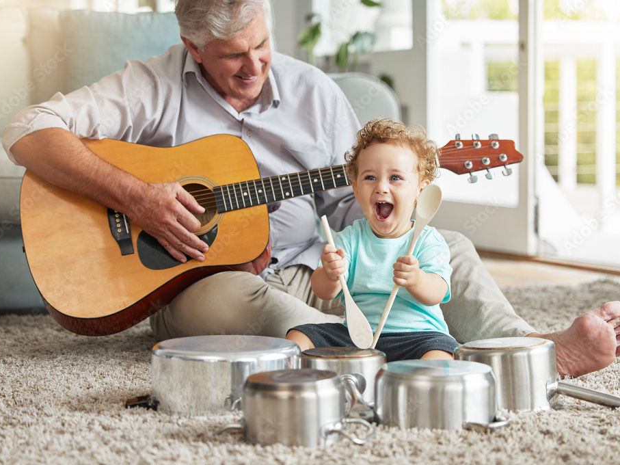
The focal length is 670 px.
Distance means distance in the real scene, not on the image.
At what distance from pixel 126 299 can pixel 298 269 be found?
0.37m

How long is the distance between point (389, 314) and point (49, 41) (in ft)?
5.36

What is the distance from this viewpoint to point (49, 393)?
1003mm

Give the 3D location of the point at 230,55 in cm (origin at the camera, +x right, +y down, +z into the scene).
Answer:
(-15, -34, 129)

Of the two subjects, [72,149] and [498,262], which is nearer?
[72,149]

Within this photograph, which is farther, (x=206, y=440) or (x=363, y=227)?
(x=363, y=227)

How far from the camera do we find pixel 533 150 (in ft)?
8.80

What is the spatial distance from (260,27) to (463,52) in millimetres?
2058

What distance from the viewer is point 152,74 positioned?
1.38m

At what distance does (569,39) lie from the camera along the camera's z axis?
3.77 m

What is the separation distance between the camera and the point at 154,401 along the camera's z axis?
88 centimetres

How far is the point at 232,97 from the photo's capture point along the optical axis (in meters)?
1.39

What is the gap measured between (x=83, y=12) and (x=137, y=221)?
1.12 meters

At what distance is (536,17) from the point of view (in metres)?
2.66

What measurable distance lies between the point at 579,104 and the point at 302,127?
308 centimetres

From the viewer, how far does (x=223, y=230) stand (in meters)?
1.24

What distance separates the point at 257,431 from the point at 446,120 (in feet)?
8.84

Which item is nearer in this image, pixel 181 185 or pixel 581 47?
pixel 181 185

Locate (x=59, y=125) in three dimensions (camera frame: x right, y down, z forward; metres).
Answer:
(-0.47, -0.20, 1.26)

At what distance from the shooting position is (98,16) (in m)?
2.02

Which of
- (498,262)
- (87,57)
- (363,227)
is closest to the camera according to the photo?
(363,227)

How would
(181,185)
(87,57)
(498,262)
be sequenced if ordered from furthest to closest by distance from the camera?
(498,262) > (87,57) > (181,185)

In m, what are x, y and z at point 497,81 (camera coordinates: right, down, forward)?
(0.81, -0.65, 2.91)
